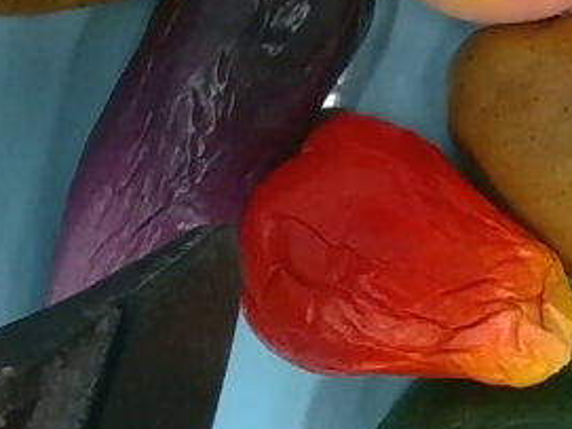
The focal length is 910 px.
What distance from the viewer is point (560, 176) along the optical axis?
7.47 inches

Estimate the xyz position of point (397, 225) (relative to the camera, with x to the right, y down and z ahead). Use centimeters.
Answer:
(2.4, 0.2, 19.0)

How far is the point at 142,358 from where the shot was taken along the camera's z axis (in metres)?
0.119

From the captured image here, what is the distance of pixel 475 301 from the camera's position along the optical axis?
0.191 meters

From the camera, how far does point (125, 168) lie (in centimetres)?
20.4

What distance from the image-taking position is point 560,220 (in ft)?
0.642

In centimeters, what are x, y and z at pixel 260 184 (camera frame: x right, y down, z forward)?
(-0.5, -0.7, 20.2)

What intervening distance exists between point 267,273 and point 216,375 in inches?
1.95

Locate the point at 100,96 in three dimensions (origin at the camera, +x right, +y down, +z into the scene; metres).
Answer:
(-0.044, -0.029, 0.236)

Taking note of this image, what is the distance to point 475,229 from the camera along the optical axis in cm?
19.5

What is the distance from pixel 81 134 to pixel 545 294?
119mm

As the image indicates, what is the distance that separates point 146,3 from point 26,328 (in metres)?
0.138

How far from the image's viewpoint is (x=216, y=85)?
0.199 metres

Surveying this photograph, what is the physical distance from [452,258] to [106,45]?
4.02 inches

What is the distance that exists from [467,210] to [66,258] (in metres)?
0.086

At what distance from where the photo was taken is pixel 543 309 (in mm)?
194

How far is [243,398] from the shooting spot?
0.248 metres

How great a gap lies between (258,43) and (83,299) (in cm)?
9.4
